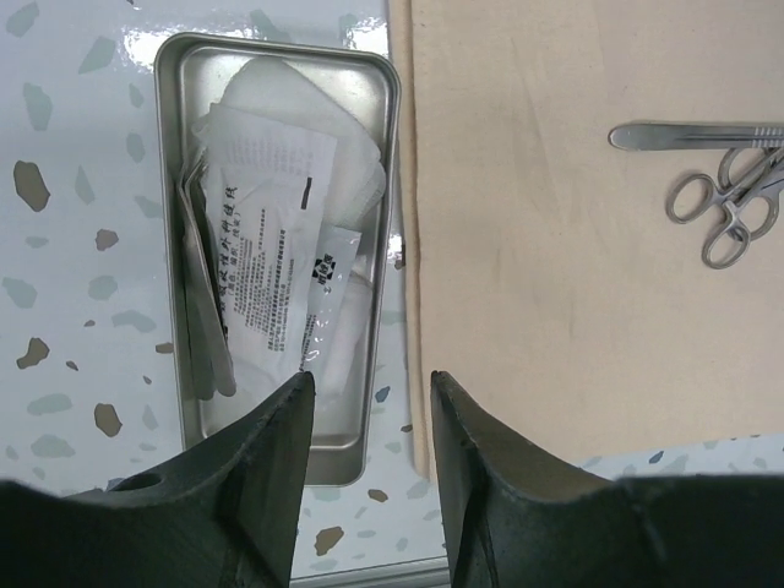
fingers to the tray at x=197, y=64 forward along the gripper's axis:
12 cm.
approach-axis distance from the jaw tips to the plain beige cloth at x=572, y=306:
8 cm.
the plain beige cloth at x=572, y=306 lateral side vs the fingertips:
Right.
